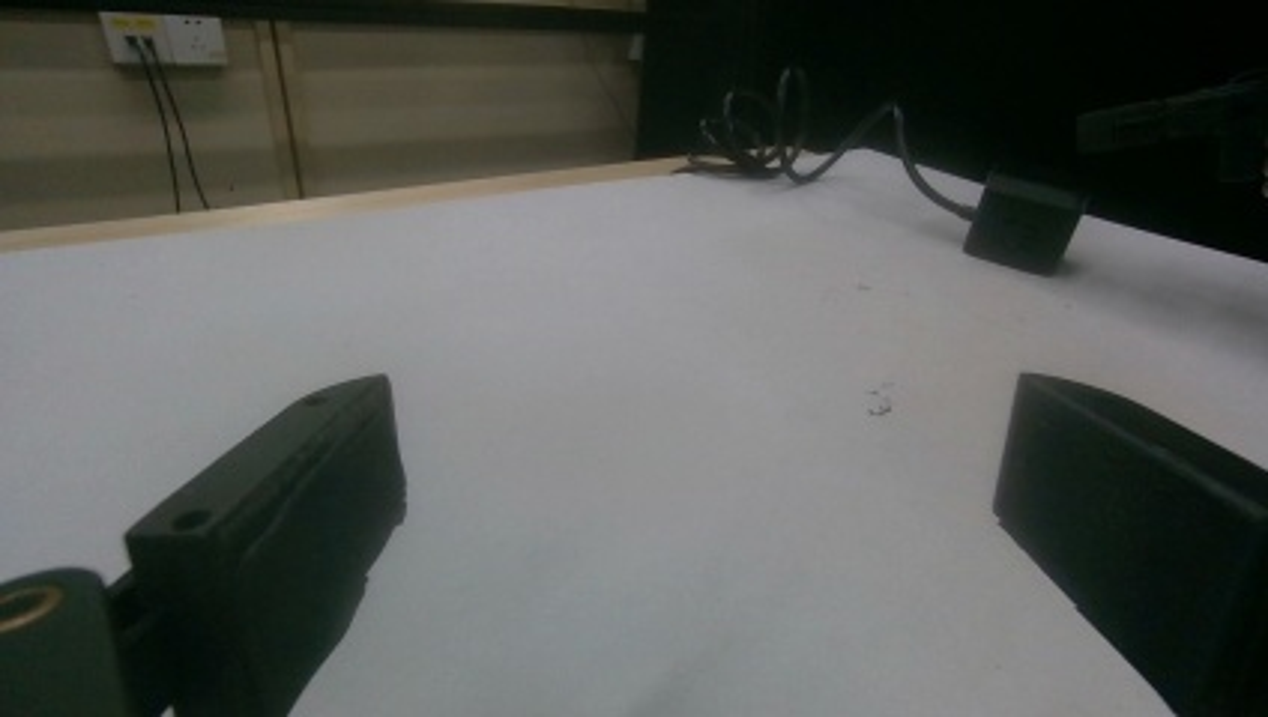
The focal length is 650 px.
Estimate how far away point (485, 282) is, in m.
0.333
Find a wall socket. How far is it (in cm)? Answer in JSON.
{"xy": [162, 37], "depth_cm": 110.7}
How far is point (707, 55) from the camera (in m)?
1.318
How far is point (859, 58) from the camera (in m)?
0.995
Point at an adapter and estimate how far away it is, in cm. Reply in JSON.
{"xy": [1027, 222], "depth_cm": 41.5}
